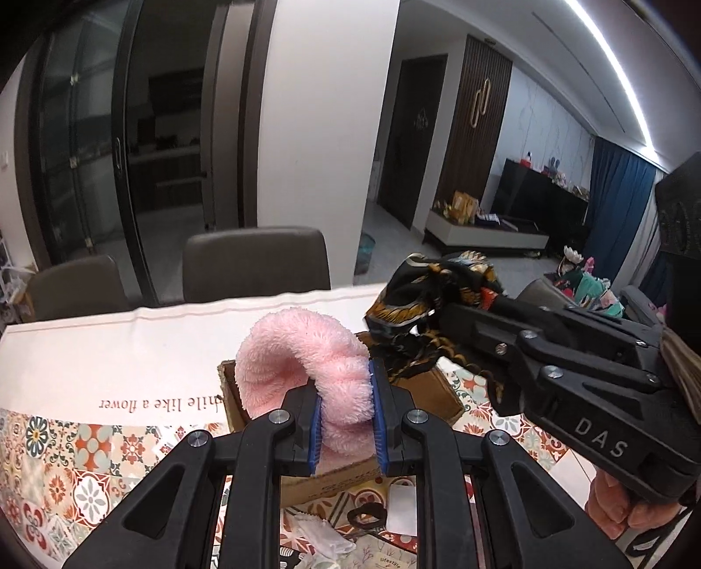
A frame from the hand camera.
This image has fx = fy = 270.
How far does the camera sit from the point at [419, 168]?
2.63 m.
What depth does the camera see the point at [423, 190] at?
2.62 m.
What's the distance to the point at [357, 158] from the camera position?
1.25 m.
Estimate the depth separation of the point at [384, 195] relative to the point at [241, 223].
2.07 m.
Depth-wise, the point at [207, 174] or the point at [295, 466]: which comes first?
The point at [295, 466].
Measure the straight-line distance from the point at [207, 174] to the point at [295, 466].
1.60 m.
